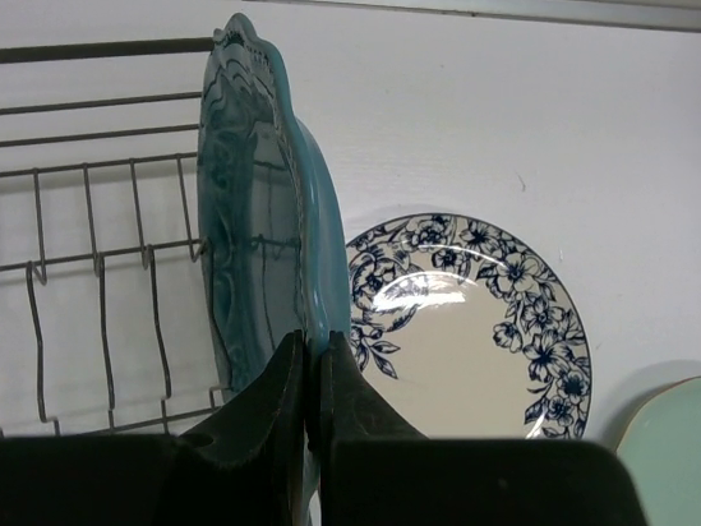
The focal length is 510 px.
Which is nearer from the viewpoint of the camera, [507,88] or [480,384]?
[480,384]

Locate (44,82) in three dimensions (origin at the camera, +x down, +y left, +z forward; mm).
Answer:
(-129, 219, 355)

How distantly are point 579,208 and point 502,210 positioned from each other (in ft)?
0.225

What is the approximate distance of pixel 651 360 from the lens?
0.402m

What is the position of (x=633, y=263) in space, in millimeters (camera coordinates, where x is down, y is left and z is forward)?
(1, -232, 418)

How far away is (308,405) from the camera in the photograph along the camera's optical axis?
0.096 metres

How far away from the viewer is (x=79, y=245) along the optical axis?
0.334m

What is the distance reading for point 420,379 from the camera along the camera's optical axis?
356 mm

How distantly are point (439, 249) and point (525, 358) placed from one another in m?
0.102

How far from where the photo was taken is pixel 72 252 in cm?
33.2

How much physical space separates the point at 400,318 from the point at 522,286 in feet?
0.319

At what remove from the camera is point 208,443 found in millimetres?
71

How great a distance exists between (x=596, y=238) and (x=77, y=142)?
1.326ft

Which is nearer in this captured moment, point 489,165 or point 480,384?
point 480,384

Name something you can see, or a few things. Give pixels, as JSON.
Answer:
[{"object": "teal plate", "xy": [263, 212]}]

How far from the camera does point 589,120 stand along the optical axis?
0.441 meters

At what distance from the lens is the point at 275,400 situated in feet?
0.306

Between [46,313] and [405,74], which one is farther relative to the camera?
[405,74]
